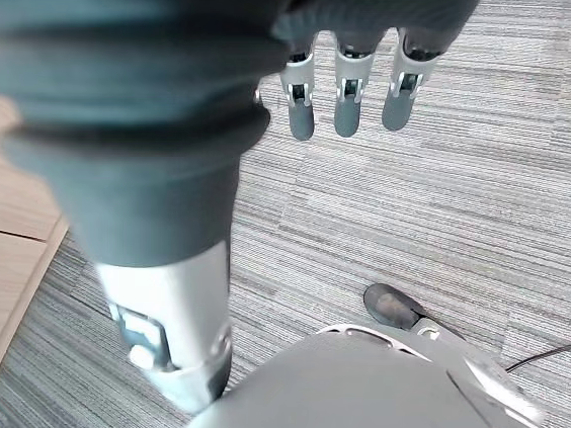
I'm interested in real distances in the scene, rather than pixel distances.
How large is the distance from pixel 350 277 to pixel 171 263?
54.9 centimetres

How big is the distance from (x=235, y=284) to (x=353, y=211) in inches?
10.98

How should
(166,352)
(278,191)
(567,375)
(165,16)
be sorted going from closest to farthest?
(165,16), (166,352), (567,375), (278,191)

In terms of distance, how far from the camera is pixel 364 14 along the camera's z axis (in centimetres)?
7.3

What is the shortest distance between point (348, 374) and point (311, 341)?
0.083 ft

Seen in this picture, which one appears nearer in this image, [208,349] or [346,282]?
[208,349]

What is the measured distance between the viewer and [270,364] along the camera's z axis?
103 mm

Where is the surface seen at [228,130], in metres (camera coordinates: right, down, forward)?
(-0.010, -0.015, 0.056)

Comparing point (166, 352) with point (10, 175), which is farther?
point (10, 175)

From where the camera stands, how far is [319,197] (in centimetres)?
65.0

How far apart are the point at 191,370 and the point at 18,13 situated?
2.90 inches

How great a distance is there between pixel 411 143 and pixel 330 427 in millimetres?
630

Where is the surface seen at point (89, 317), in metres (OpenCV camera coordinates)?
(-0.462, 0.244, 0.746)

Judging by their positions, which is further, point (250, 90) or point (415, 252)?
point (415, 252)

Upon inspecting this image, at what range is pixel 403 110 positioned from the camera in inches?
6.56

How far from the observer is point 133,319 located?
0.067 m

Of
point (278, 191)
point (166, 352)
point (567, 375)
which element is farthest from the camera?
point (278, 191)

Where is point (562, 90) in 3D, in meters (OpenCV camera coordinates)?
(0.492, -0.219, 0.578)

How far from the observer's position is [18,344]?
30.96 inches

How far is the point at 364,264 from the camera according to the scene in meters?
0.581

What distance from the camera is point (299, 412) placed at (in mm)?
78

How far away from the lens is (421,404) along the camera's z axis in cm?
9.0

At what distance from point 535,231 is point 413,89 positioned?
0.517 m
